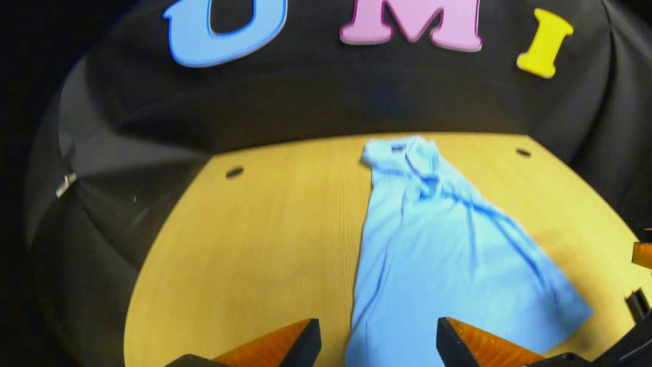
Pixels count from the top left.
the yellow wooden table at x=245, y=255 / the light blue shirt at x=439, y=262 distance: 0.323 metres
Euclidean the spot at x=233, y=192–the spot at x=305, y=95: 0.321 metres
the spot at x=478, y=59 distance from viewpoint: 0.448 metres
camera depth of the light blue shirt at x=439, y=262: 0.299 metres
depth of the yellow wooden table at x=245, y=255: 0.389 metres
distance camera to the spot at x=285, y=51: 0.461 metres
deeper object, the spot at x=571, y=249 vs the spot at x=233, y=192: The spot at x=233, y=192
